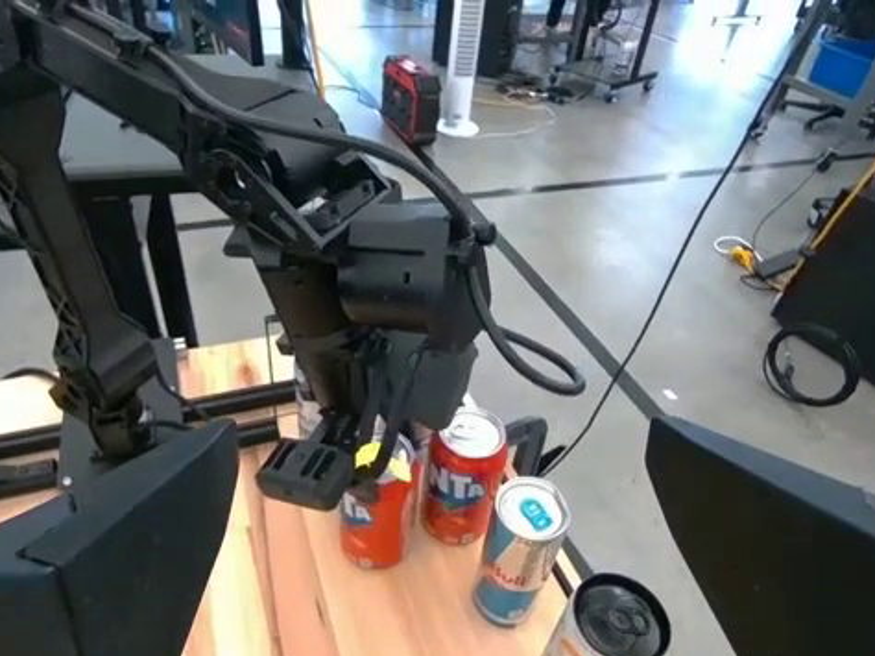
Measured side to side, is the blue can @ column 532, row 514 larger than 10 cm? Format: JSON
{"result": false}
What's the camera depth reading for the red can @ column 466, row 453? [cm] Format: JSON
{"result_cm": 47.0}
